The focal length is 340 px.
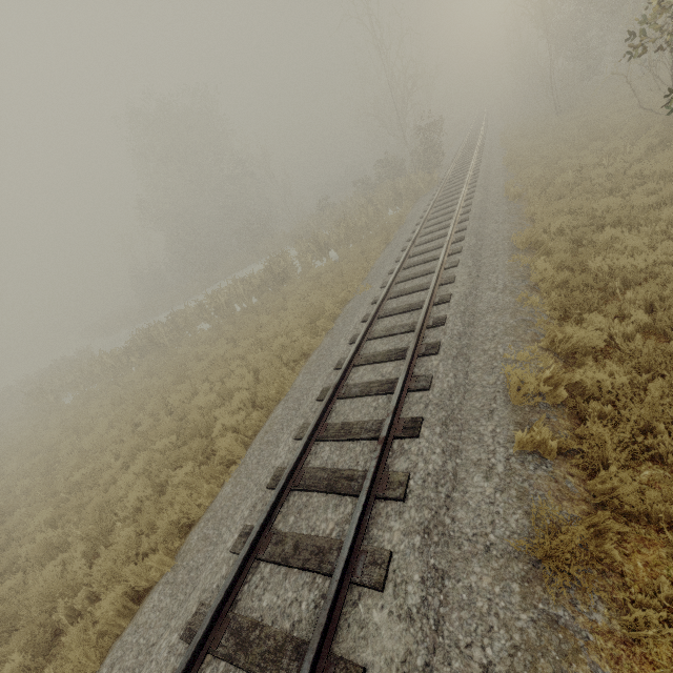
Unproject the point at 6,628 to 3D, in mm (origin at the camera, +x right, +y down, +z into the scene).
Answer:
(-6123, 5420, 6250)

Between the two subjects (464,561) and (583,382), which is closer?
(464,561)

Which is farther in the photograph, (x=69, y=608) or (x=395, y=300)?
(x=395, y=300)

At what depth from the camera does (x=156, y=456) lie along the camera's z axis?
8547 millimetres

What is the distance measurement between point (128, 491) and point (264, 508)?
446 centimetres

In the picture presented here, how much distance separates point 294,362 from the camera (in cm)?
1095

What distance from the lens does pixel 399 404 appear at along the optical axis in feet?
19.1

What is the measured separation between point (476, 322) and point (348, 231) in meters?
14.1

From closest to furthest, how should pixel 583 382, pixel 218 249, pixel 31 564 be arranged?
pixel 583 382 → pixel 31 564 → pixel 218 249

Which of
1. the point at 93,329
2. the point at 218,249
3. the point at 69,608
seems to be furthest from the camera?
the point at 93,329

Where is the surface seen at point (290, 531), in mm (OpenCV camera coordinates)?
(-651, 2776, 4789)

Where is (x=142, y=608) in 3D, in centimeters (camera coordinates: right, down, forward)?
(-296, 414, 513)

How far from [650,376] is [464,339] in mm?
2817

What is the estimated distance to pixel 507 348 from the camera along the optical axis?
611cm

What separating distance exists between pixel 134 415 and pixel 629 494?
551 inches

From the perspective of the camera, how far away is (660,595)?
9.78ft

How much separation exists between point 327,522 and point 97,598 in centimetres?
531

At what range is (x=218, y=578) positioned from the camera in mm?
4688

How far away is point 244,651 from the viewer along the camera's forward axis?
3693 millimetres

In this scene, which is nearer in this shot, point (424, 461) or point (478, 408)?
point (424, 461)

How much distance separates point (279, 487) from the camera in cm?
528
